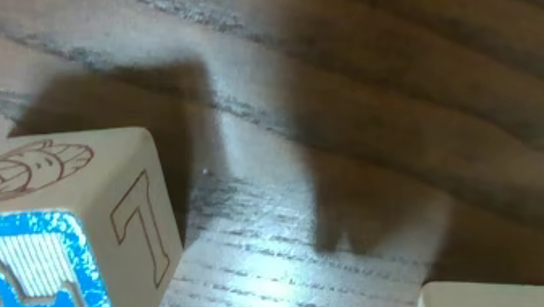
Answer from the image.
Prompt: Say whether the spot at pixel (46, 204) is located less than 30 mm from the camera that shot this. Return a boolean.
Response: False

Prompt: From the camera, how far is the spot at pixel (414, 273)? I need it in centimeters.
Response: Estimated at 10.6 cm.

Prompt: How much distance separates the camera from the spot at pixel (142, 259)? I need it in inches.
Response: It's 3.5 in away.

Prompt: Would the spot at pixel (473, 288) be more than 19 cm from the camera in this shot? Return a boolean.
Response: False

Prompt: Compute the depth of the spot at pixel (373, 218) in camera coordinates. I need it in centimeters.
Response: Approximately 10.2 cm.

